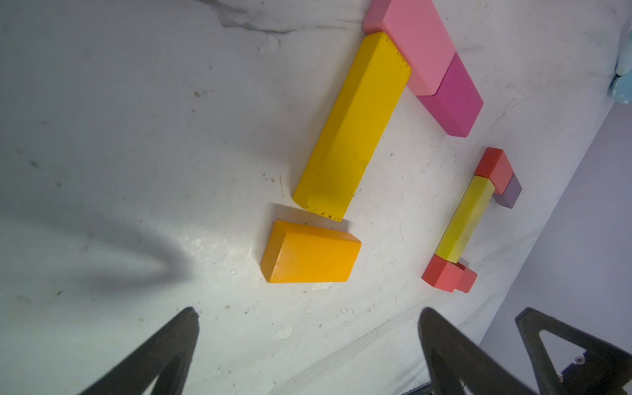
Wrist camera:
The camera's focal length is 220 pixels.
From where the camera is, is the surface at (x=101, y=245) the more distant one compared to the surface at (x=234, y=362)? Return JSON.
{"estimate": false}
What's the distance to the surface at (x=488, y=247) from the camera position in mm? Roughly is fine. Return JSON.
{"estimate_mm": 340}
I'm wondering how far the surface at (x=101, y=245) is from the surface at (x=100, y=170). Give it in mm. Roughly is fine. Return JSON.
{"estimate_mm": 29}
What's the range from the camera to the surface at (x=245, y=269) in mm? Roughly is fine. Return JSON.
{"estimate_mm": 125}
distance from camera to the surface at (x=60, y=237) in mm? Roughly is fine. Return JSON.
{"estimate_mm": 80}
Say the depth of the surface at (x=100, y=170). Give it in mm. Roughly is fine. Return JSON.
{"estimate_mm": 80}
Quick one: depth of the surface at (x=241, y=53) in mm? Roughly is fine. Return JSON.
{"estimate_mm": 91}
